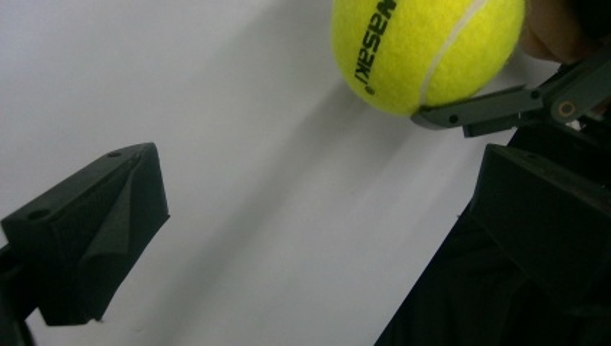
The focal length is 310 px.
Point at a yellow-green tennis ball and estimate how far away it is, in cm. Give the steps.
Location: (422, 49)
Edges: (336, 57), (507, 57)
Size in pixels = 507 - 336 = 171 px
Actual size ~ 5.8 cm
Distance from the camera = focal length * actual size / size in pixels = 310 * 5.8 / 171 = 10.5 cm
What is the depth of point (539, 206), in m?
0.062
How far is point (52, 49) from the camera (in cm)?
14.4
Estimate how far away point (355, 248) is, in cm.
18.7
